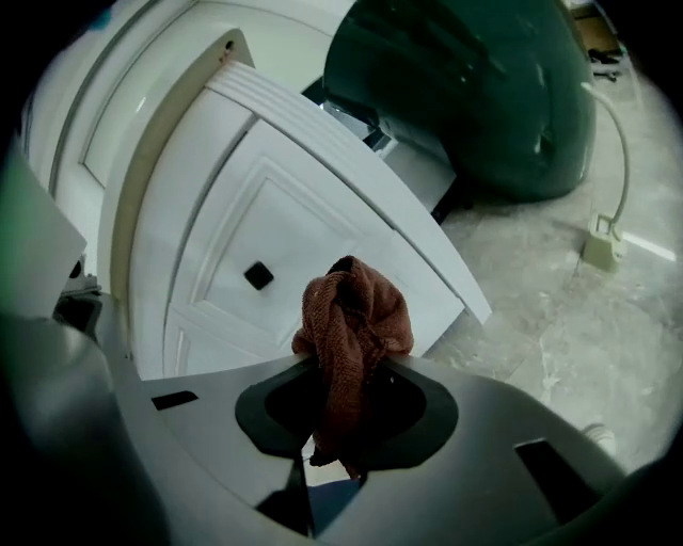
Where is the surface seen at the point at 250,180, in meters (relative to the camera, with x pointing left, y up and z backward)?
(0.111, 0.104, -0.154)

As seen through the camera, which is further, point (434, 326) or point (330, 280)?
point (434, 326)

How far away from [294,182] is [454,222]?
75.9 cm

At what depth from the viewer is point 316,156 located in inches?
6.39

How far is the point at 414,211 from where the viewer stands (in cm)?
21.3

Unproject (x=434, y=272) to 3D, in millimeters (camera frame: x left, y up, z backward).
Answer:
(-154, -2, -263)

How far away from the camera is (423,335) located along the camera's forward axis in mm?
324

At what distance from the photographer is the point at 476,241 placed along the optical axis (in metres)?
0.522

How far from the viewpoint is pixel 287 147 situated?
0.151 meters

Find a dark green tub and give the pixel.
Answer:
(470,85)

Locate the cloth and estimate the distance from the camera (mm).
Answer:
[351,319], 96 mm

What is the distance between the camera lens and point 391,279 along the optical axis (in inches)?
9.81

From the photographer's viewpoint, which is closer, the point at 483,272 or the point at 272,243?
the point at 272,243

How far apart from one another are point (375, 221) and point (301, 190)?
101mm

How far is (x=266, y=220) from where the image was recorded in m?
0.180

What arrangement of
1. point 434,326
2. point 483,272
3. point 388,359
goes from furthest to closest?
1. point 483,272
2. point 434,326
3. point 388,359

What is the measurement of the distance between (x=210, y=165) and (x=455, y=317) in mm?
518

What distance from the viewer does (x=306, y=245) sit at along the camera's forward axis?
20.3 centimetres

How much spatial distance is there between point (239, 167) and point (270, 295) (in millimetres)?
170

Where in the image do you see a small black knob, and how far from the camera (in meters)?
(258,276), 0.185 meters
